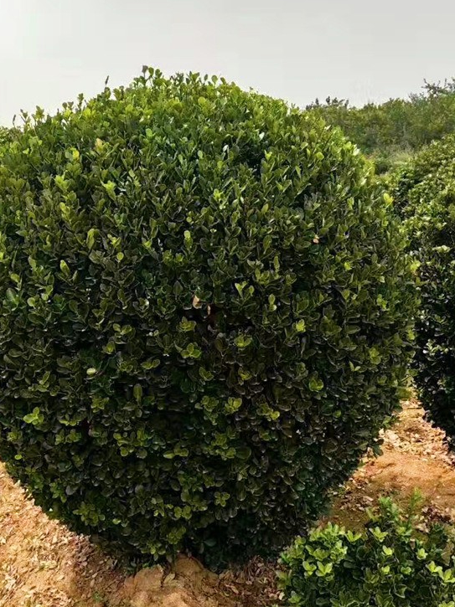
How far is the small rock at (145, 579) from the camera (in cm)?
363.9
